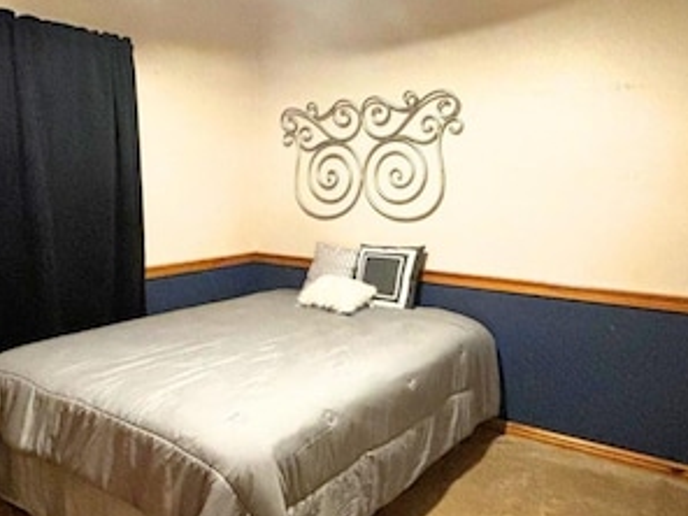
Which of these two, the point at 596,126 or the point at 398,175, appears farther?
the point at 398,175

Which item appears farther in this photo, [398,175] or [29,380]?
[398,175]

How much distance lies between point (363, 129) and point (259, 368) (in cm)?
174

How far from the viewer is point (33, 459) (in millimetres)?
2048

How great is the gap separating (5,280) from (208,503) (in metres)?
1.50

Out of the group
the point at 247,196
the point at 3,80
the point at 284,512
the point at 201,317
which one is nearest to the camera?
the point at 284,512

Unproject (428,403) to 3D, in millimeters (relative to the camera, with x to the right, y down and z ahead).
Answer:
(311, 553, 2368)

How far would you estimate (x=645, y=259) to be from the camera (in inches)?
107

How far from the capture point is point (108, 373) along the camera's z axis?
1982mm

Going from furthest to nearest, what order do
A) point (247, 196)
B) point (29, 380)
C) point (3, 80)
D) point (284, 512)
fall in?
point (247, 196) > point (3, 80) > point (29, 380) > point (284, 512)

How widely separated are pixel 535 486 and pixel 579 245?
108 cm

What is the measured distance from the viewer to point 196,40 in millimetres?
3376

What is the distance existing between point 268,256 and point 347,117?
1030 mm

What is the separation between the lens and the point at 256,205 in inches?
153

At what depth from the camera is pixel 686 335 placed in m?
2.65

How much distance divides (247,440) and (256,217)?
7.90 feet

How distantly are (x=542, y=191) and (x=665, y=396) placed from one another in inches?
40.1

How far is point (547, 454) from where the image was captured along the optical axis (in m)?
2.87

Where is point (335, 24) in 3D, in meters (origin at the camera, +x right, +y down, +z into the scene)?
(-0.06, -1.35, 3.46)

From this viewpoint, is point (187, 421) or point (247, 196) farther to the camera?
point (247, 196)

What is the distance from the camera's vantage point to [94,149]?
277 cm

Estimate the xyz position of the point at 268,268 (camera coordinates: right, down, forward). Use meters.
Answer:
(-0.51, 0.06, 3.87)

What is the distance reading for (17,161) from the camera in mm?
2466
